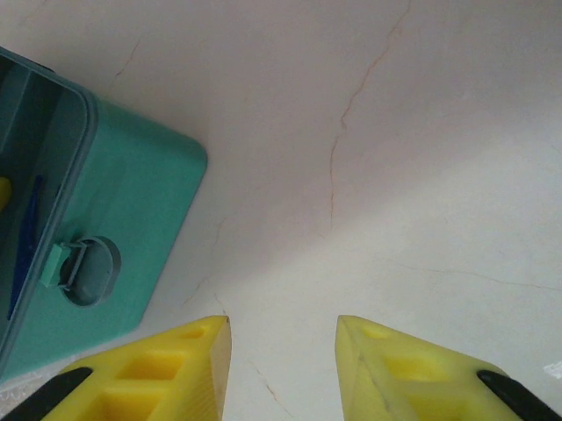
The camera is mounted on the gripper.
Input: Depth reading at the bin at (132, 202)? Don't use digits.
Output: ten inches
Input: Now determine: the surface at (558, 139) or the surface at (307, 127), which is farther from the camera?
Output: the surface at (307, 127)
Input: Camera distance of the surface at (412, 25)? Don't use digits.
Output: ten inches
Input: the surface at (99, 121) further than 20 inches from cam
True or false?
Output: false
